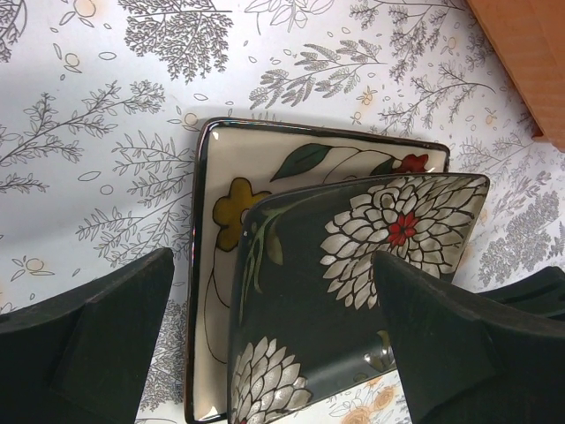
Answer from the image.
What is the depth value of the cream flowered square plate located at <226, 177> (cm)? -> Somewhere near 20.7 cm.
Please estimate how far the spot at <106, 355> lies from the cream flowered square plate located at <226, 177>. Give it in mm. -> Looks like 130 mm.
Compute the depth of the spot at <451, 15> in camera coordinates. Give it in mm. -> Its depth is about 270 mm.
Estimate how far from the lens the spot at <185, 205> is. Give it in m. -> 0.215 m, roughly.
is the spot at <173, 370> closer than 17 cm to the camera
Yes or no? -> no
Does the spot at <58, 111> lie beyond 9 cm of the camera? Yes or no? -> yes
